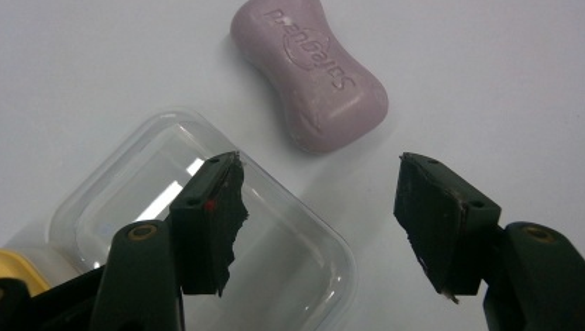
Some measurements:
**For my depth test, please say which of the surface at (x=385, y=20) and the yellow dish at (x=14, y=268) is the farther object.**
The surface at (x=385, y=20)

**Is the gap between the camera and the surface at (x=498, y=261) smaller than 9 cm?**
Yep

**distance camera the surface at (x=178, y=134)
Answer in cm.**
17.2 cm

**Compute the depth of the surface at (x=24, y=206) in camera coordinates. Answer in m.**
0.163 m

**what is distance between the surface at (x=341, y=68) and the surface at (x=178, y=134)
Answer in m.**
0.096 m

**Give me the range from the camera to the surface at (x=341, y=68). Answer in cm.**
14.4 cm

